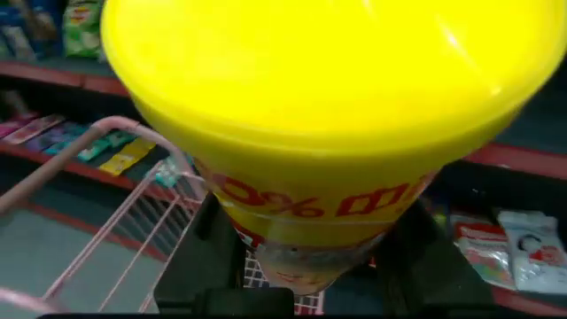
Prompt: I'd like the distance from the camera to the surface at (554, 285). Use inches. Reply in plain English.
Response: Around 29.4 in.

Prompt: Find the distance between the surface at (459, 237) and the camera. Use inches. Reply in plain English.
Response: 32.0 in.

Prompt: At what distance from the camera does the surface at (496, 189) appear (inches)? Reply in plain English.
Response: 36.5 in from the camera.

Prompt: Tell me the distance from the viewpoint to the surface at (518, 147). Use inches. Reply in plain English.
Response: 20.6 in.

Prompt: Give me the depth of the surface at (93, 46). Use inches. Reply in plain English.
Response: I'd say 32.6 in.

